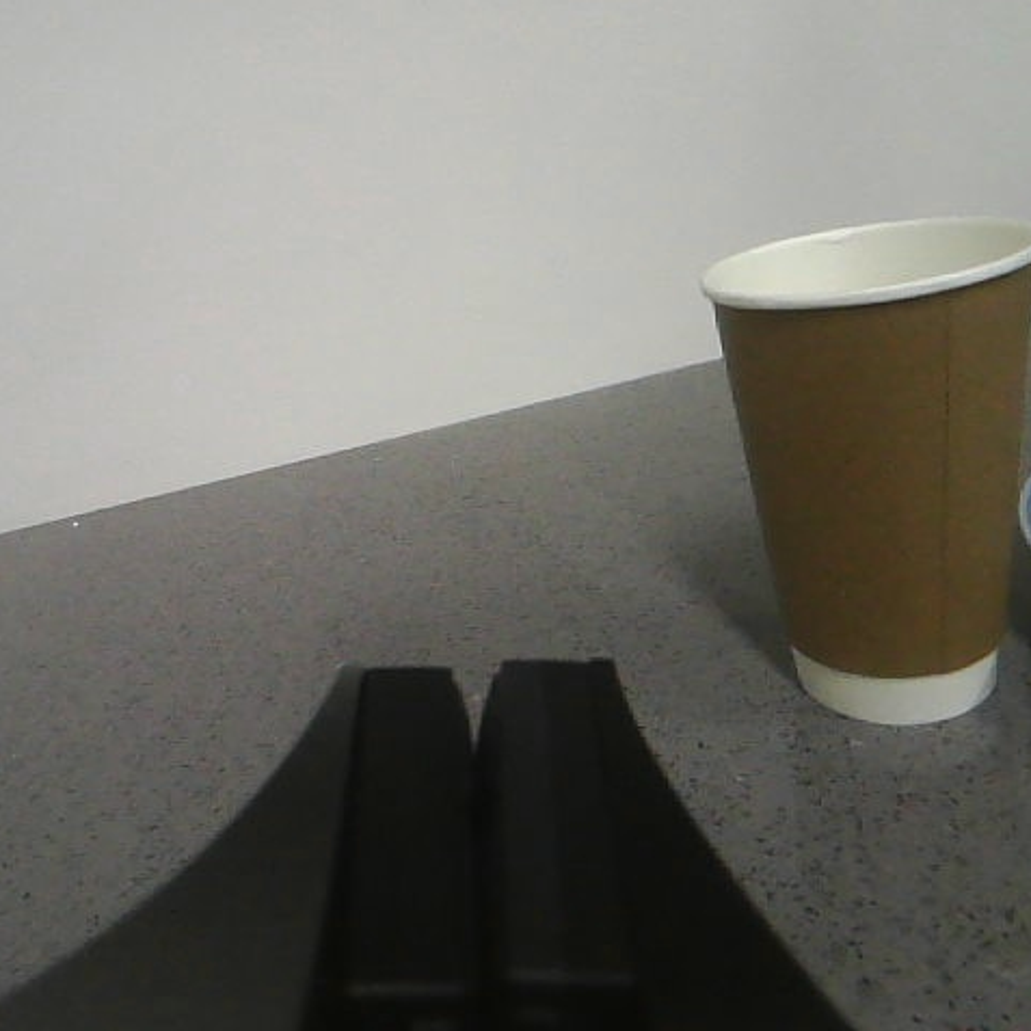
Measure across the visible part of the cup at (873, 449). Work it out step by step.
Real size ≈ 14.9 cm
Edge pixels: (873, 225), (873, 720)
Size in pixels = 720 − 225 = 495 px
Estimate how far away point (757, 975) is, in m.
0.071
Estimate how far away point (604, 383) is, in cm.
70.0
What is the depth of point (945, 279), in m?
0.252
